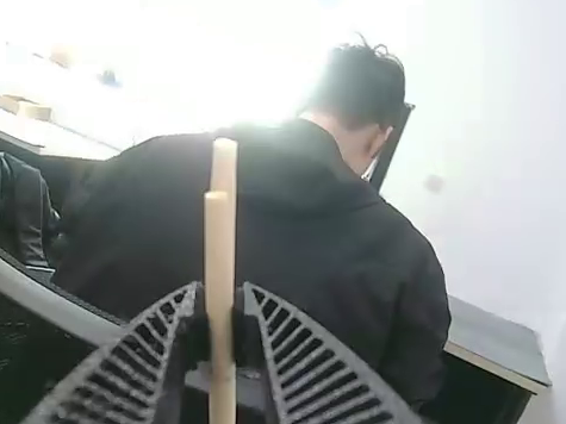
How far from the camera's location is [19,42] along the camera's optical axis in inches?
97.75

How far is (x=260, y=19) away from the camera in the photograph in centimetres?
209.8

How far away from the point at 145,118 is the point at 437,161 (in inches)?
47.29

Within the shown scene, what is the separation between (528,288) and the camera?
5.611 ft

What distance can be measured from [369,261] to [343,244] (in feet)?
0.108

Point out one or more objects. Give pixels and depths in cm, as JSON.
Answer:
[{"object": "dark hoodie", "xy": [285, 236], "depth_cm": 56.5}]

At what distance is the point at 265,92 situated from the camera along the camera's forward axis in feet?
6.838

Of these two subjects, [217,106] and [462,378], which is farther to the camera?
[217,106]

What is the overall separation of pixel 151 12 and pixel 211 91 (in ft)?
1.437

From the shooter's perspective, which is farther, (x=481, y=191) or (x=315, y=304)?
(x=481, y=191)

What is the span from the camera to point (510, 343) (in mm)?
1407

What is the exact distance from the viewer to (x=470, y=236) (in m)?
1.788

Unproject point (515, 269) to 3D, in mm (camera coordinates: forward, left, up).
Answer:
(1729, -750, -187)

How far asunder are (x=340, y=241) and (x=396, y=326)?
11.1cm

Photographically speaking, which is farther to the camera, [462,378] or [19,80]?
[19,80]

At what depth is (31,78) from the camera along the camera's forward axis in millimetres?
2457

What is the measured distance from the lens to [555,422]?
1.640 meters

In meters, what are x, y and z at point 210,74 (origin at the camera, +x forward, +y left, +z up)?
(2.170, 0.289, 0.547)
